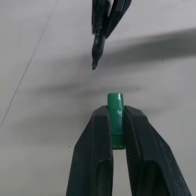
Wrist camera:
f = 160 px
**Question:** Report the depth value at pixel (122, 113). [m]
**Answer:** 0.093 m.

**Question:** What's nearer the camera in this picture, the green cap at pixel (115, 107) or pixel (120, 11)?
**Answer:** The green cap at pixel (115, 107).

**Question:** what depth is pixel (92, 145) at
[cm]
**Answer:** 6.4 cm.

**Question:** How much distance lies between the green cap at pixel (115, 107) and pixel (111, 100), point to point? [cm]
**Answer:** 0.5 cm.

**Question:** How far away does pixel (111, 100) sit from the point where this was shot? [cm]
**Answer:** 9.7 cm.

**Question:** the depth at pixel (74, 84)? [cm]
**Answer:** 24.5 cm.

